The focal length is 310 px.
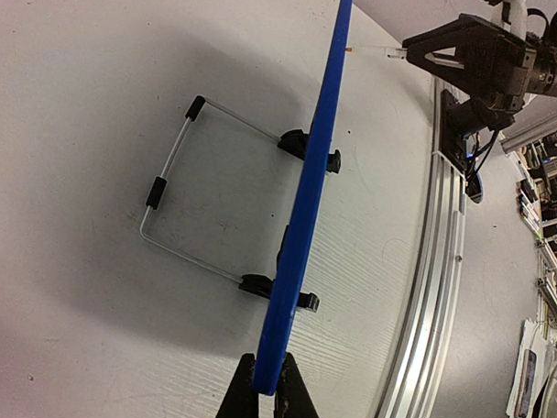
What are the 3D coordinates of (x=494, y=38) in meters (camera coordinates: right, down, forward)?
(0.177, -0.137, 0.186)

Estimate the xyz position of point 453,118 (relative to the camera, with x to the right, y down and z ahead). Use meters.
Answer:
(0.334, -0.171, 0.516)

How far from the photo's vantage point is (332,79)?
0.277ft

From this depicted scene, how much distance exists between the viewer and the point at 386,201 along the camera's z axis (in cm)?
38.9

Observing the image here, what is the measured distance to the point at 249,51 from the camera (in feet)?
1.179

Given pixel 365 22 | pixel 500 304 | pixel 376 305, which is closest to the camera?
pixel 376 305

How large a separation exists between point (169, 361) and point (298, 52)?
0.405m

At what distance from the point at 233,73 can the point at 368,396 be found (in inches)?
15.57

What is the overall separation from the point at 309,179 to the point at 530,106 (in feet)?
2.760

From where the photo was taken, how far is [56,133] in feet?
0.738

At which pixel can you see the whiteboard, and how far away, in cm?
(307,198), 6.9 cm

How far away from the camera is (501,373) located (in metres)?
0.427

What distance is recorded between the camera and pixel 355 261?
1.102 feet

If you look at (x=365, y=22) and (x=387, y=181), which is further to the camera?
(x=365, y=22)

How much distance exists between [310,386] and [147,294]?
17.4 centimetres

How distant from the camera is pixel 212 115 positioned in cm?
30.6

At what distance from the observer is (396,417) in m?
0.288

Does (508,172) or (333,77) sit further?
(508,172)
